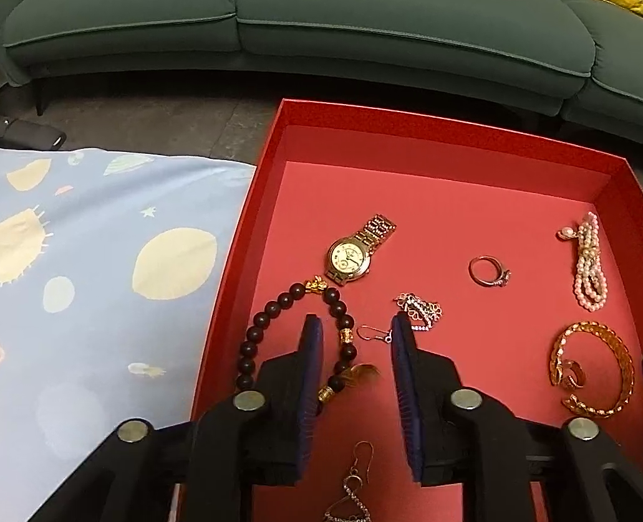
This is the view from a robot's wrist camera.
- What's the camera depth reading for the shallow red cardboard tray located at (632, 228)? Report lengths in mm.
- Roughly 194 mm from the viewpoint.
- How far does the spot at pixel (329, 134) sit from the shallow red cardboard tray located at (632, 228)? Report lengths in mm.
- The distance is about 210 mm.
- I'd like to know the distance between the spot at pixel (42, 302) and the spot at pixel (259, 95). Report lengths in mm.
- Estimated: 882 mm.
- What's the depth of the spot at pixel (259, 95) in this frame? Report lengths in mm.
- Close to 941 mm.
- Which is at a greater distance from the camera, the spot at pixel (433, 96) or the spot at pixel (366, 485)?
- I'd go with the spot at pixel (433, 96).
